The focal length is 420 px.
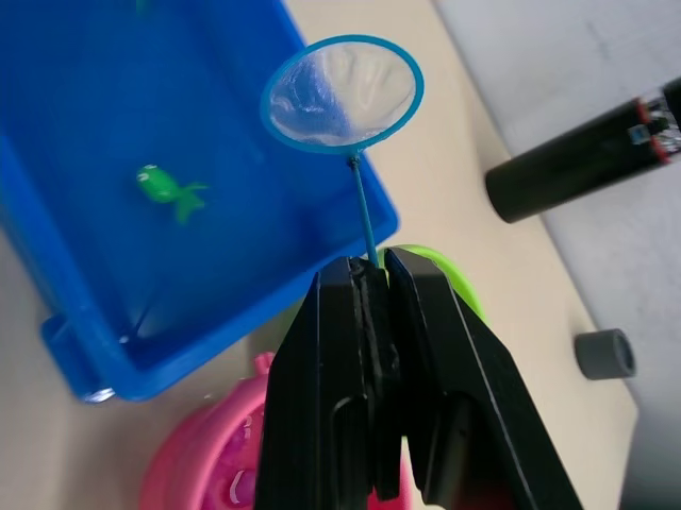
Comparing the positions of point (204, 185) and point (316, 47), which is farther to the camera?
point (204, 185)

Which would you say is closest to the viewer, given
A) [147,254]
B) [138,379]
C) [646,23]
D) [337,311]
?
[337,311]

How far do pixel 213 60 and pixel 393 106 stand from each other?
0.17m

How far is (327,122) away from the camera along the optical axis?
191mm

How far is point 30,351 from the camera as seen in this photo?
0.18 meters

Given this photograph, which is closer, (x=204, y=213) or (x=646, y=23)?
(x=204, y=213)

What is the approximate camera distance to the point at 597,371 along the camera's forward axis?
0.55m

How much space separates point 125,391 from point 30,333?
72 mm

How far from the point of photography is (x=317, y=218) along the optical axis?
0.29 m

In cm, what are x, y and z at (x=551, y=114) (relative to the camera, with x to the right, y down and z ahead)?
(28.9, -18.8, 56.9)

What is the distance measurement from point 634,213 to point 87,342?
65.5 cm

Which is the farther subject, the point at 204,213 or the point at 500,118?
the point at 500,118

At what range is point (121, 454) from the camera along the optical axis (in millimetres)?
195

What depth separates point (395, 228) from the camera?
257 millimetres

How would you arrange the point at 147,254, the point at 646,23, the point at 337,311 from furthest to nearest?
1. the point at 646,23
2. the point at 147,254
3. the point at 337,311

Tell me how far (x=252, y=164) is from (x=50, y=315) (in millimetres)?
152

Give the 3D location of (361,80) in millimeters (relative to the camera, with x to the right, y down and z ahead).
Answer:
(9, -79, 193)

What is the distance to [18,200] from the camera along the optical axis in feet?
0.48

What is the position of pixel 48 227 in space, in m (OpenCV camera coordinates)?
(-0.105, -0.008, 0.149)

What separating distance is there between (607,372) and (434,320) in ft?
1.99

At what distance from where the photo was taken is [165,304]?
223mm

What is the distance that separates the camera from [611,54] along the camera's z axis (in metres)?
0.50

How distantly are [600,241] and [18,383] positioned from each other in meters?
0.67
